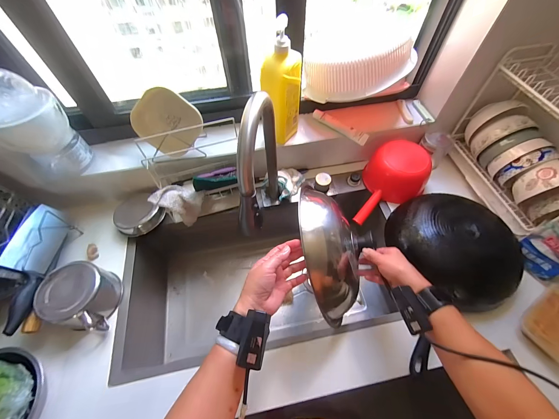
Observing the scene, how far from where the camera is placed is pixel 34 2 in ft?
1.577

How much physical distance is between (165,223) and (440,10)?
0.940m

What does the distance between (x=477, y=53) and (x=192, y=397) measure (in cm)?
88.5

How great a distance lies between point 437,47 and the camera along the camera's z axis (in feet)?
2.266

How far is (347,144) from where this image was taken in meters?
0.794

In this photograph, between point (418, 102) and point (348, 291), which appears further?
point (418, 102)

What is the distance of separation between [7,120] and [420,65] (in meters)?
1.068

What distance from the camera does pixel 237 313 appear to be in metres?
0.371

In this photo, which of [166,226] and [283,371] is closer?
[283,371]

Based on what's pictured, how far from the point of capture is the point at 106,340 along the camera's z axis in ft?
1.841

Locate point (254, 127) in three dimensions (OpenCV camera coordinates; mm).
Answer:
(-40, -128, 393)

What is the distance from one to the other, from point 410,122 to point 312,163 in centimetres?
31.2

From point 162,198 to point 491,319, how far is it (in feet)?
2.709

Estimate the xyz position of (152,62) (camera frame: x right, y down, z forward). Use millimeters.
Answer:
(-352, -407, 697)

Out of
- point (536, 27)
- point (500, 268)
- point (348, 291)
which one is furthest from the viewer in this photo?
point (536, 27)

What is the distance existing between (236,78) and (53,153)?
0.516m

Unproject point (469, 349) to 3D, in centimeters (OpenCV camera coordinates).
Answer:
(25.6, 18.9, 33.9)

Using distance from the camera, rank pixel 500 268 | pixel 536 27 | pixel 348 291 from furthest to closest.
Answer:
1. pixel 536 27
2. pixel 500 268
3. pixel 348 291

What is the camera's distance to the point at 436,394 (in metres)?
0.476

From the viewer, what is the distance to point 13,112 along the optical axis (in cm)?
54.0

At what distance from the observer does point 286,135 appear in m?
0.704

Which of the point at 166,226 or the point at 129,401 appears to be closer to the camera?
the point at 129,401

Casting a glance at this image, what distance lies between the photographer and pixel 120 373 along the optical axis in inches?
21.25
